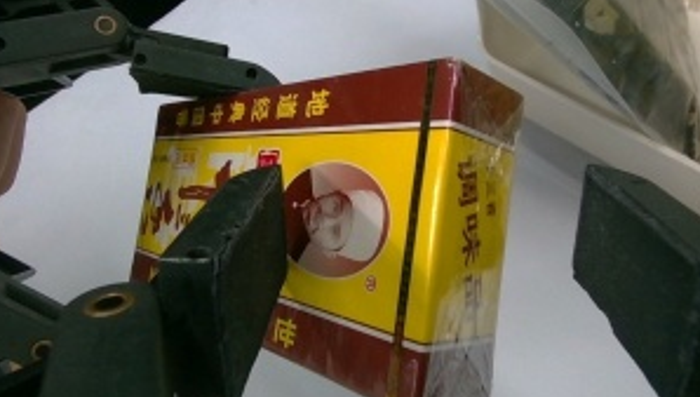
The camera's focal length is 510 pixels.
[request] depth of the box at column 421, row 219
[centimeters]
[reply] ~7 cm
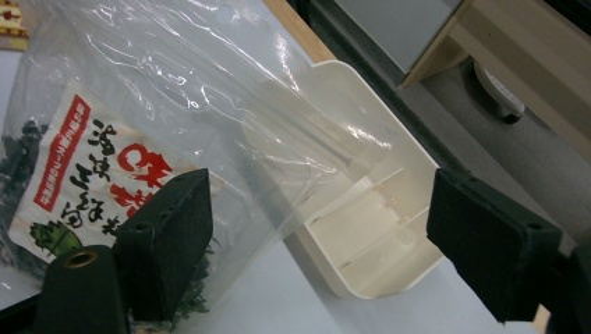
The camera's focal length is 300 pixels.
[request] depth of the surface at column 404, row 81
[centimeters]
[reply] ~150 cm
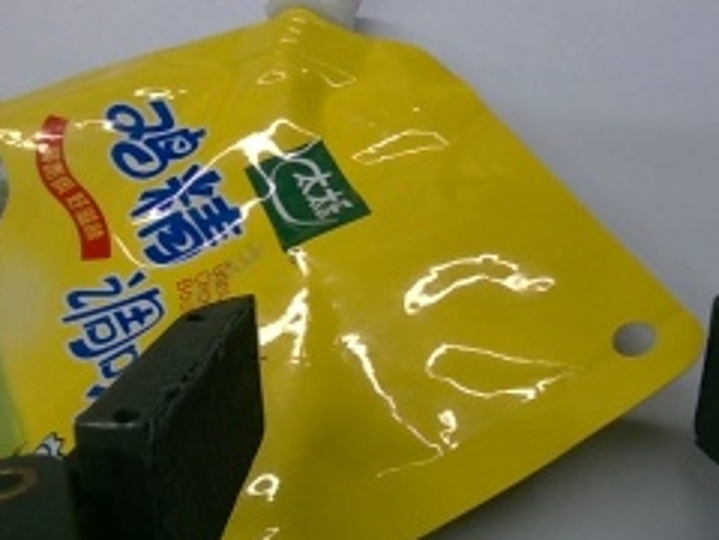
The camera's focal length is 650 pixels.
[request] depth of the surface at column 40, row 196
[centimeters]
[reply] ~15 cm
